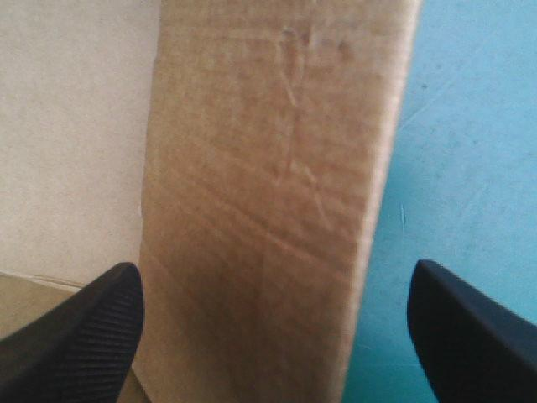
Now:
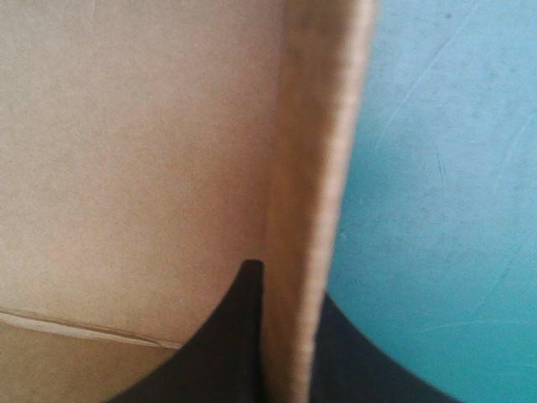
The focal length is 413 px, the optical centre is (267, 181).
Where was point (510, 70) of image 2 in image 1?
[472, 141]
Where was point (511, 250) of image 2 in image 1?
hidden
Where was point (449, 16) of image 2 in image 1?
[425, 87]
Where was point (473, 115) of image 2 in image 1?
[436, 175]
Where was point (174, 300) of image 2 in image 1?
hidden
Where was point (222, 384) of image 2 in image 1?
on the gripper
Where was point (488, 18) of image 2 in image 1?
[458, 94]
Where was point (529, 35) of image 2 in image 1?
[492, 114]
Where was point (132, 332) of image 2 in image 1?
hidden
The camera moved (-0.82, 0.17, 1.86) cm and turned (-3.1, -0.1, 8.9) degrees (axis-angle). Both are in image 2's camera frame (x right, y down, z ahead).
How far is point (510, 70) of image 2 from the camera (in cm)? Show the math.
In image 1: (472, 141)
Lens distortion: small
With the camera's turn undone = (472, 141) rotated by (3.1, 0.1, -8.9) degrees = (464, 87)
Shift in x = 464 - 510 = -46 px
Pixels from centre = 464 - 267 = 197 px
Depth = (focal length * move right - pixels from centre * move ahead) / shift = (413 * (-0.82) - 197 * 1.86) / (-46) = (-338.66 - 366.42) / (-46) = -705.08 / (-46) = 15.3 cm
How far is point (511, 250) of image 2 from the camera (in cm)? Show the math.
In image 1: hidden, so can't triangulate
Estimated depth ~ 17.3 cm
